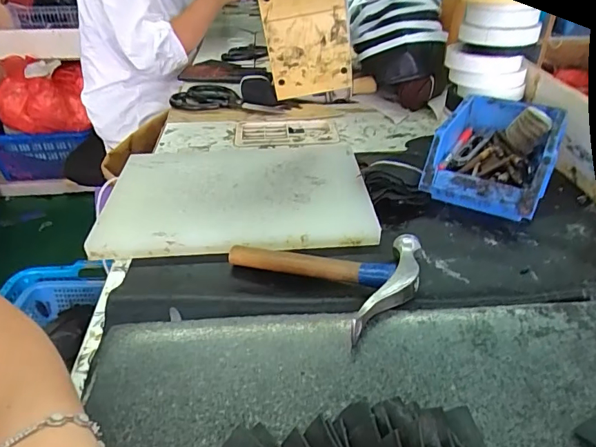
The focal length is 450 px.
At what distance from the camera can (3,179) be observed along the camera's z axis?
74.50 inches

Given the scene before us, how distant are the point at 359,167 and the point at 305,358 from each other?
27.9 centimetres

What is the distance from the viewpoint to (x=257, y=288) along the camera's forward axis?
41.0 cm

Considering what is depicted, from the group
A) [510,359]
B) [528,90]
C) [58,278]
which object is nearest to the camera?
[510,359]

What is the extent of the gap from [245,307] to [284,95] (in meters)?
0.447

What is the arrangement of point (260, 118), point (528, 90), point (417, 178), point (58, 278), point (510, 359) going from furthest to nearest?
point (58, 278) > point (260, 118) > point (528, 90) > point (417, 178) > point (510, 359)

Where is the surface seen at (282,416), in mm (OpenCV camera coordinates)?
(-10, 127, 296)

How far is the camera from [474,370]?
321mm

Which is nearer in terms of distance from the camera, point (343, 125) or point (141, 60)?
point (343, 125)

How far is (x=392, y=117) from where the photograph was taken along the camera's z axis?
0.685 metres

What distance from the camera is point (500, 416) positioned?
11.54 inches

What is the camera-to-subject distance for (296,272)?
417mm

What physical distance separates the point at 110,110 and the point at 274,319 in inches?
34.92

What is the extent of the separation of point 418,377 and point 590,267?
0.740ft

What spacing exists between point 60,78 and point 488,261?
5.624 ft

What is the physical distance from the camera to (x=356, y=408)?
27.6cm

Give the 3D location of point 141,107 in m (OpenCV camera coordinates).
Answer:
(-0.362, -0.267, 1.045)

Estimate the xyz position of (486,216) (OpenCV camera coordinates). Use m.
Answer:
(0.201, -0.007, 0.482)

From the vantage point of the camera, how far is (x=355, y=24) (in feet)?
2.493

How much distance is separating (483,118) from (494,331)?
1.061 ft

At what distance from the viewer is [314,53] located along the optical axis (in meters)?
0.673

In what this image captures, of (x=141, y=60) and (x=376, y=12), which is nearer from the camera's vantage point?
(x=376, y=12)

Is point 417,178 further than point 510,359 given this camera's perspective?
Yes
